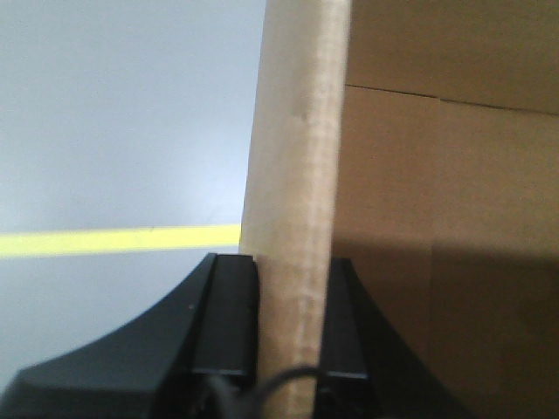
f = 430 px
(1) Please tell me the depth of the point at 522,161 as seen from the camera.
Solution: That's 34.4 cm.
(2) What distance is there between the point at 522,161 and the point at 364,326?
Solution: It comes to 32.0 cm.
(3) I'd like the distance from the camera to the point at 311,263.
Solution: It's about 7.6 cm away.
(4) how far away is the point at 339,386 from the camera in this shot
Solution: It's roughly 7.2 cm from the lens.
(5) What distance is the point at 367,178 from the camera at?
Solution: Roughly 33.9 cm.
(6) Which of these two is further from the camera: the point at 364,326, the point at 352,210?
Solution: It's the point at 352,210.
